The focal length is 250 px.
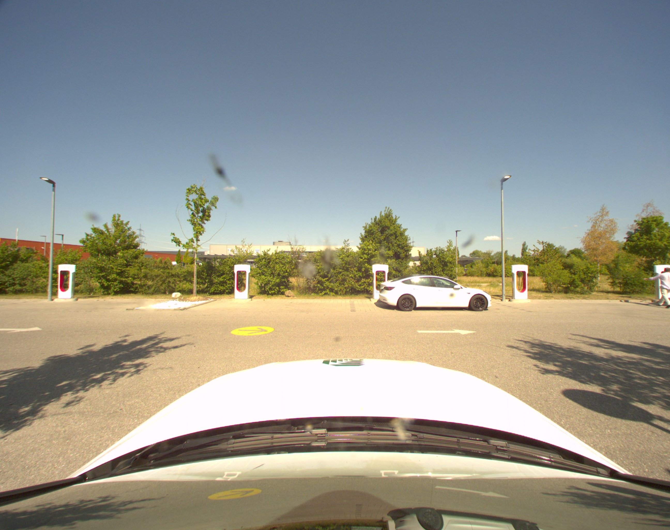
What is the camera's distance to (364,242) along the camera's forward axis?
18.0 metres

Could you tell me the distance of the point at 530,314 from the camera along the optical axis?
8976 mm

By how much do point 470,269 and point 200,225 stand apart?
3374 cm

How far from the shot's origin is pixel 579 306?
11058mm

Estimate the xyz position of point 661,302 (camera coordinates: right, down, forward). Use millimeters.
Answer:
(14568, 1755, 11363)

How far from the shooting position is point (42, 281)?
15.6 metres

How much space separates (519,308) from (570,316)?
204 cm

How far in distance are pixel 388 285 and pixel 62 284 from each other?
53.7 feet

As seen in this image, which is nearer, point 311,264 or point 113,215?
point 311,264

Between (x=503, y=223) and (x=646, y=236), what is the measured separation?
15.7 metres

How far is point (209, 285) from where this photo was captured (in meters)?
15.1

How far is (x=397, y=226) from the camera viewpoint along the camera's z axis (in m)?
17.2

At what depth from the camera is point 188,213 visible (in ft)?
42.1

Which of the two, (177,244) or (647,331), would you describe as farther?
(177,244)

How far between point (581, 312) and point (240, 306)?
44.5 ft

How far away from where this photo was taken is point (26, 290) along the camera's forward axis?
16.8 metres

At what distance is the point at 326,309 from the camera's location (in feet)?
33.5

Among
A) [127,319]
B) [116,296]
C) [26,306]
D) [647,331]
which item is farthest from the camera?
[116,296]

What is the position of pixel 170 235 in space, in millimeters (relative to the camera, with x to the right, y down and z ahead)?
(-8831, -1468, 13116)

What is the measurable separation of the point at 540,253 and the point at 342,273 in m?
37.3

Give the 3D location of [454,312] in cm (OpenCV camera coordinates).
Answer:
(431, 183, 944)

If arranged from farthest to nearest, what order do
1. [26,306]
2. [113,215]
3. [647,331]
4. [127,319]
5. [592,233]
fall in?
[592,233]
[113,215]
[26,306]
[127,319]
[647,331]
